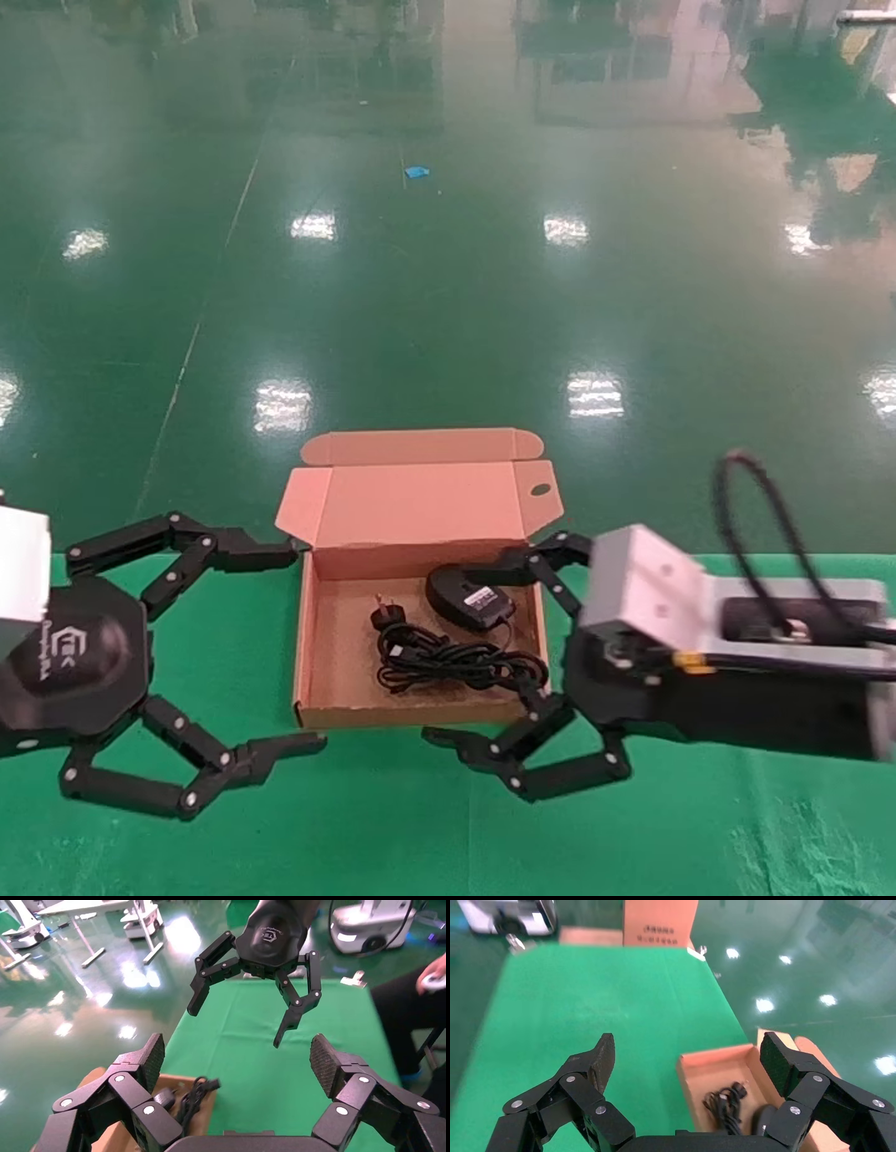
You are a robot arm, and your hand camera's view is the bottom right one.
the upright carton at 660,921 vs pixel 493,945 closest	The upright carton at 660,921.
pixel 629,951 camera range	0.738 m.
pixel 611,1090 z distance from camera	0.431 m.
how much farther pixel 673,1110 is than pixel 517,1119	0.352 m.
